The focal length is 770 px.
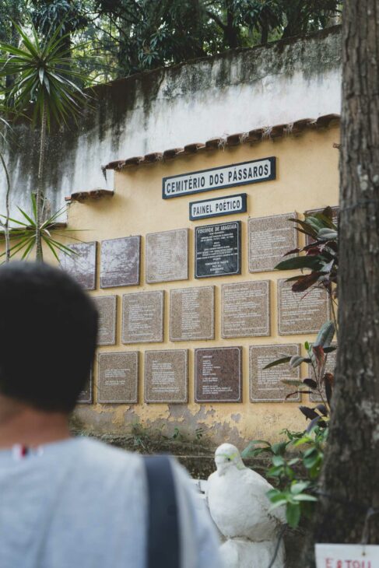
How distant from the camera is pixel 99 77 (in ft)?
51.1

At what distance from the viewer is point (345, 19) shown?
2.78m

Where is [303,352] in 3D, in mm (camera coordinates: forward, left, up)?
(6184, -916, -545)

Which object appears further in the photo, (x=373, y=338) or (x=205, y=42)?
(x=205, y=42)

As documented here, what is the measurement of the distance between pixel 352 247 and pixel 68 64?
17.8 ft

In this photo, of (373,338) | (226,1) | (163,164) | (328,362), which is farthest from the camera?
(226,1)

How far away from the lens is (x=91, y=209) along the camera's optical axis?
7746 mm

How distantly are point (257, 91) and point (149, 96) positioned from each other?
1332 millimetres

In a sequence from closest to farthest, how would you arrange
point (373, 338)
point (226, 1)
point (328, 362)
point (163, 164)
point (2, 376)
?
point (2, 376)
point (373, 338)
point (328, 362)
point (163, 164)
point (226, 1)

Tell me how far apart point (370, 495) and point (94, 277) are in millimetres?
5485

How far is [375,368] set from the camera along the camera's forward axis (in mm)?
2479

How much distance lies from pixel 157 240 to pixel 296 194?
57.6 inches

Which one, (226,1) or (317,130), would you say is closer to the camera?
(317,130)

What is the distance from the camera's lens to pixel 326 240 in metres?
4.61

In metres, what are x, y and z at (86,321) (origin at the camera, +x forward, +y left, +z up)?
(1.15, 0.15, -0.06)

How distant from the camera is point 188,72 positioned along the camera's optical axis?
25.3 feet

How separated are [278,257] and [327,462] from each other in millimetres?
4045

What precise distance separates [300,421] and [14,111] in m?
4.52

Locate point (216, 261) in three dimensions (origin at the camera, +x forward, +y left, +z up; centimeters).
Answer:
(681, -24, 20)

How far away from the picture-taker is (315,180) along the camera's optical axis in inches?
252

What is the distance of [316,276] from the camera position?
4.60 m

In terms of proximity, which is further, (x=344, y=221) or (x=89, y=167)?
(x=89, y=167)

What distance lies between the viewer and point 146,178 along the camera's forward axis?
744 cm
